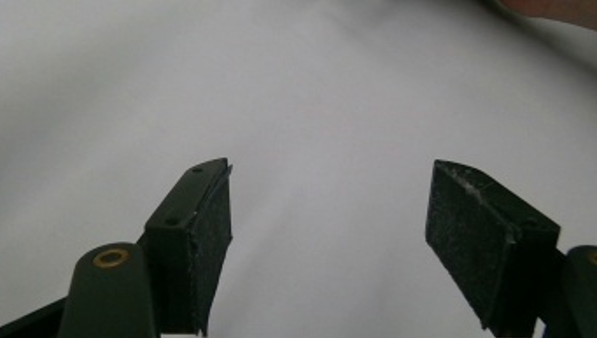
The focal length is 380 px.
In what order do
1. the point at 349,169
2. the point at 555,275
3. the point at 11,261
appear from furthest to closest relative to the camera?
the point at 349,169 > the point at 11,261 > the point at 555,275

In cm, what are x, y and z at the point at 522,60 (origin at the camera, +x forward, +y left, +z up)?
(28.8, -16.7, 8.1)

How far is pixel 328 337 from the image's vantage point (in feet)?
0.543

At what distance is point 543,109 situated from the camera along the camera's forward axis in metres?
0.271

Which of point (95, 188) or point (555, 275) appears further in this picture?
point (95, 188)

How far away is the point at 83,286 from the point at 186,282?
18mm

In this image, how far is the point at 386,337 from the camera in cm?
17.3

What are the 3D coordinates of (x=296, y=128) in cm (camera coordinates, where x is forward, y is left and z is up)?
(20.8, 0.1, 2.2)

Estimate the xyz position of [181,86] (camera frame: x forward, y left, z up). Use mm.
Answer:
(199, 61, 43)

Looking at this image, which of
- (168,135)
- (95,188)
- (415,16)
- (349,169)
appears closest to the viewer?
(95,188)

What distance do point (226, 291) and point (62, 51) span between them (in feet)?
0.473

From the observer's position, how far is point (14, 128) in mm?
167

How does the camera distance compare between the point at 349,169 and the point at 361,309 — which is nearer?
the point at 361,309

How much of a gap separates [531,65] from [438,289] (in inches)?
7.81

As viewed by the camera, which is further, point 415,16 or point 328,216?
point 415,16

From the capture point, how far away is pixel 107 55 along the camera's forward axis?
0.195 meters

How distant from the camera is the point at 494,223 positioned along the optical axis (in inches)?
3.00

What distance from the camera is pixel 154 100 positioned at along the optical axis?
0.628 ft

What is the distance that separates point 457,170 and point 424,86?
0.166 m

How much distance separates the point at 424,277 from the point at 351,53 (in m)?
0.141

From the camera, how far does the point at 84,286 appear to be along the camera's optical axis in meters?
0.061

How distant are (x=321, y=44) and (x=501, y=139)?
5.15 inches

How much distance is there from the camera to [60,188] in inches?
6.35
